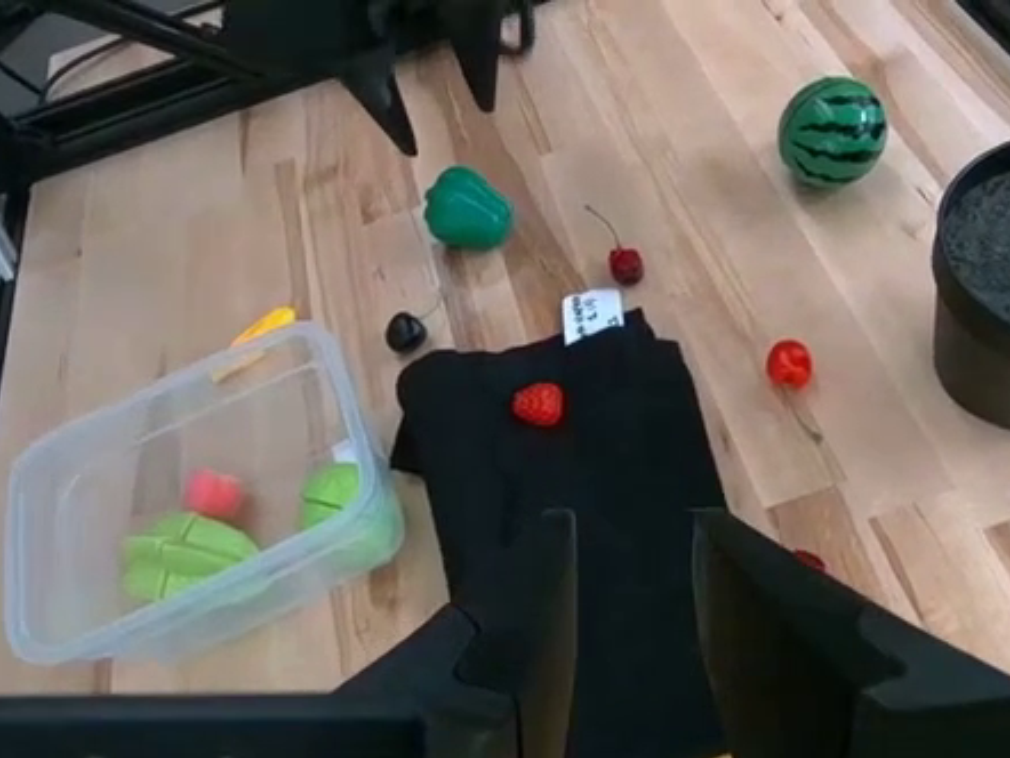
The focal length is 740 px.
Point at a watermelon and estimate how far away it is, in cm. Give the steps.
Pixel: (830, 124)
Edges: (795, 95), (869, 170)
Size in the image = √((869 - 795)² + (170 - 95)²) = 105 px
True size ≈ 6.1 cm
Depth = focal length · true size / size in the image = 740 · 6.1 / 105 = 43.0 cm
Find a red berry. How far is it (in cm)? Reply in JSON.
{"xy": [791, 364], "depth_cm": 38.8}
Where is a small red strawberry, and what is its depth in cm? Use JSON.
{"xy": [538, 407], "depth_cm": 39.8}
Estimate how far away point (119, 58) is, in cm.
68.1
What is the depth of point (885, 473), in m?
0.369
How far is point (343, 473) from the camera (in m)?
0.378
